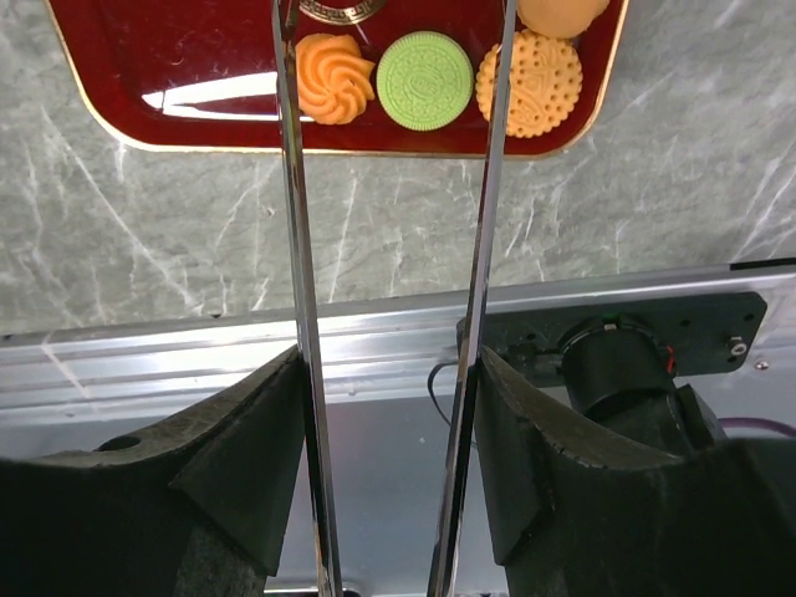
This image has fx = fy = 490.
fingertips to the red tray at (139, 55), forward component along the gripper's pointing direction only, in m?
0.151

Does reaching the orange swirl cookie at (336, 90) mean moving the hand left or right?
left

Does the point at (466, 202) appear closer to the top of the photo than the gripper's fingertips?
yes

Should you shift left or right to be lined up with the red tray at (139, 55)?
left

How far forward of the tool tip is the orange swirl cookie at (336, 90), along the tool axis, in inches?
5.3

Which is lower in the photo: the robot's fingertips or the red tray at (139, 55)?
the robot's fingertips

